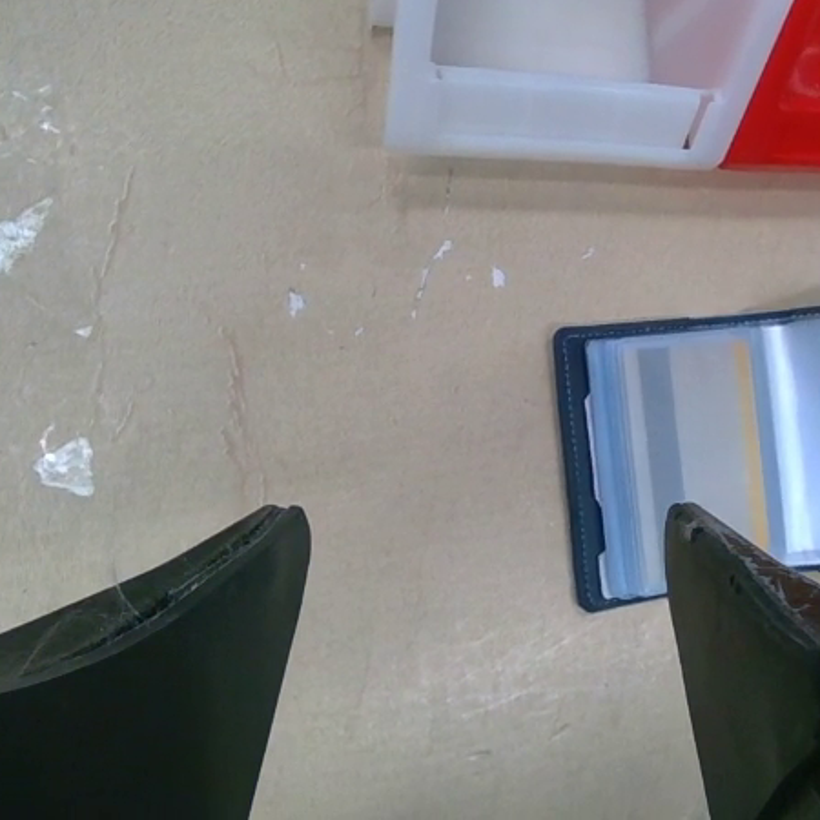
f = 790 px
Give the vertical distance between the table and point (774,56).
6.2 cm
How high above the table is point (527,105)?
4.4 cm
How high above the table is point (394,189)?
0.0 cm
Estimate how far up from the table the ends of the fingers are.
12.5 cm
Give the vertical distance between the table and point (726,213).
0.0 cm
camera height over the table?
26.9 cm
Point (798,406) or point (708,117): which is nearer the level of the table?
point (798,406)
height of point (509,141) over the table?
3.3 cm
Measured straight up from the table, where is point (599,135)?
3.7 cm
